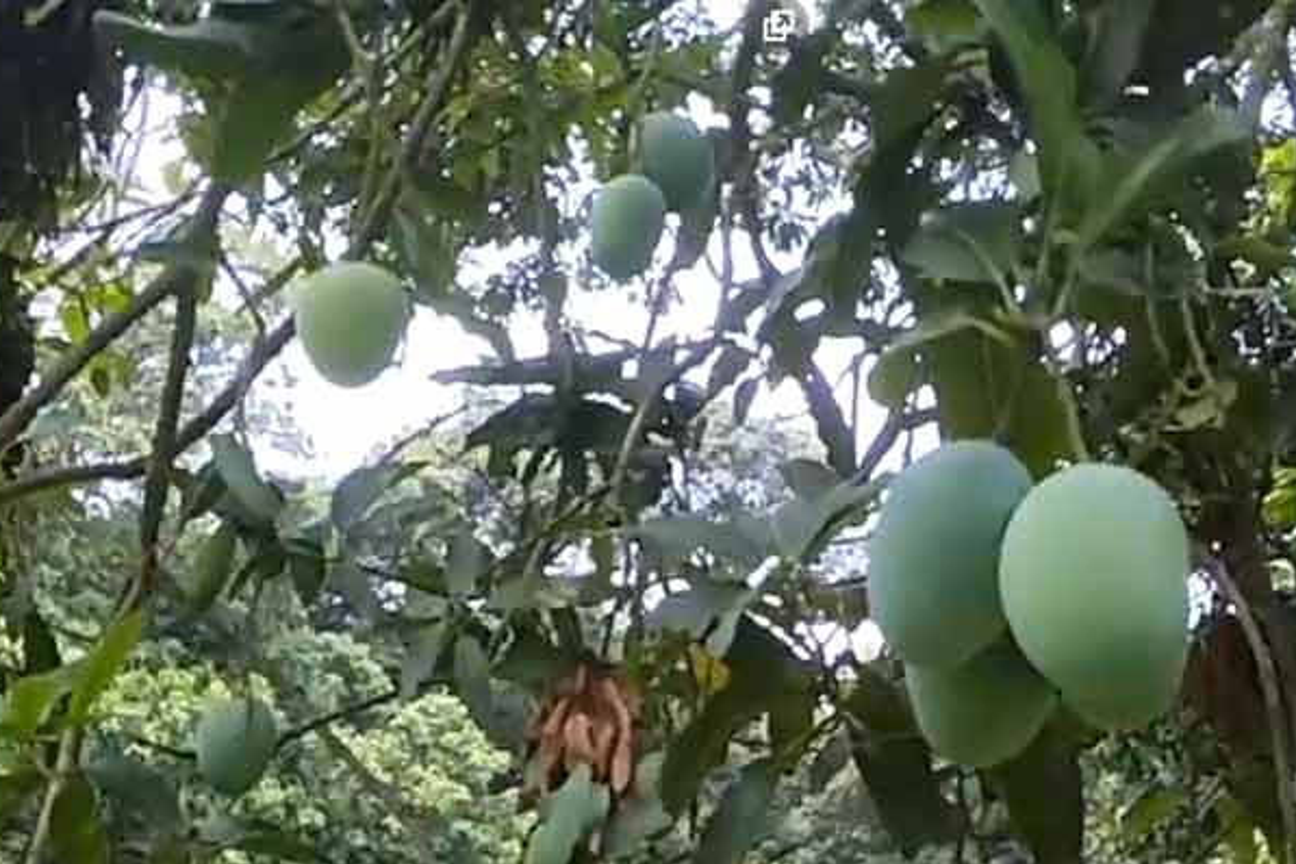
Q: How long is the large green mango near 1101,591? (in m) Round it.
A: 0.1 m
Q: What is the distance between the camera and the large green mango near 1101,591? (in m) Round it.
A: 1.3 m
Q: Quick one: depth of the cluster of mangoes near 1030,598? (in m) Round it.
A: 1.3 m
Q: narrower than 0.2 m, the cluster of mangoes near 1030,598?
A: Yes
